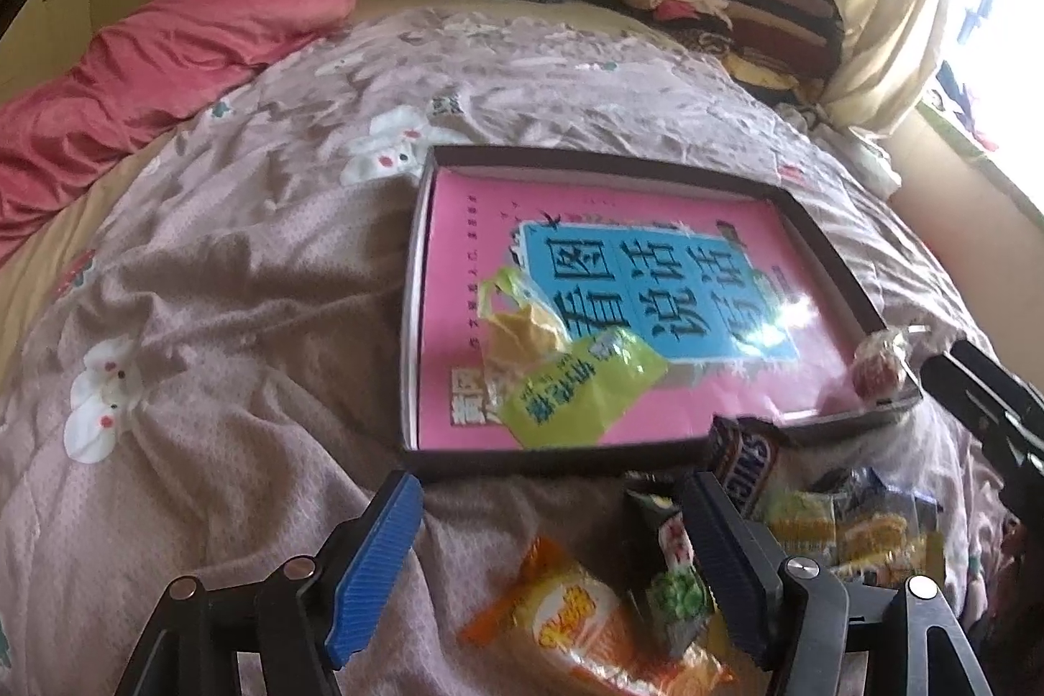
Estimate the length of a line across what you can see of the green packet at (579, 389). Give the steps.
True size ~ 4.1 cm
Edge pixels: (550, 359), (613, 423)
Size in pixels = sqrt((613 - 550)**2 + (423 - 359)**2) = 90 px
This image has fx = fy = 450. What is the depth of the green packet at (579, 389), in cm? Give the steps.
Depth = focal length * true size / size in pixels = 450 * 4.1 / 90 = 20.5 cm
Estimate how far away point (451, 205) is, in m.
0.27
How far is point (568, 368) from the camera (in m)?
0.20
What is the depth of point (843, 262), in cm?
28.2
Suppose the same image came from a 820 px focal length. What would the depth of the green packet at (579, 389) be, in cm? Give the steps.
Depth = focal length * true size / size in pixels = 820 * 4.1 / 90 = 37.4 cm
